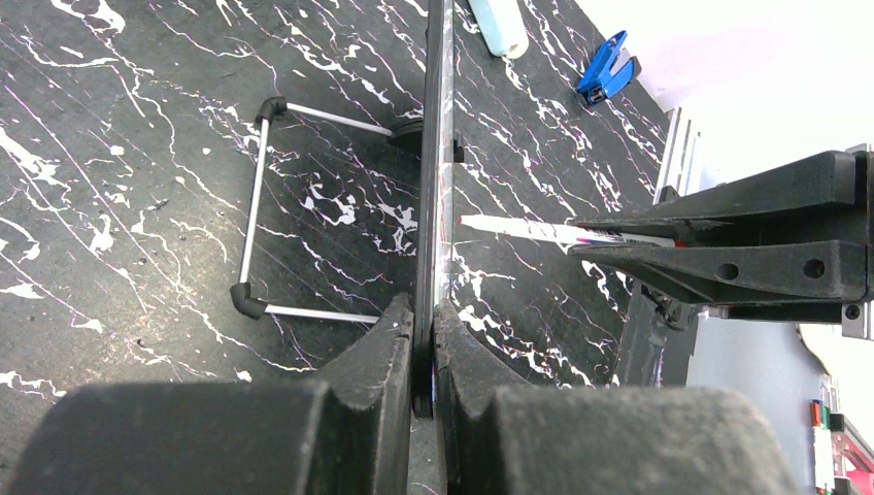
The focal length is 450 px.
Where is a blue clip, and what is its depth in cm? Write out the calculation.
Location: (614, 69)
Edge pixels: (595, 54), (623, 87)
Span in the image = √((623 - 595)² + (87 - 54)²) = 43 px
Real span ≈ 6.0 cm
Distance from the camera = focal length × real span / span in the image = 450 × 6.0 / 43 = 62.8 cm
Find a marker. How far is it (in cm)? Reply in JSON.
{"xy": [553, 232], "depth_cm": 24.9}
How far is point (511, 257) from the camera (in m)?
0.42
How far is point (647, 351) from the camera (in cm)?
50.4
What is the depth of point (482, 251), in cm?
40.2
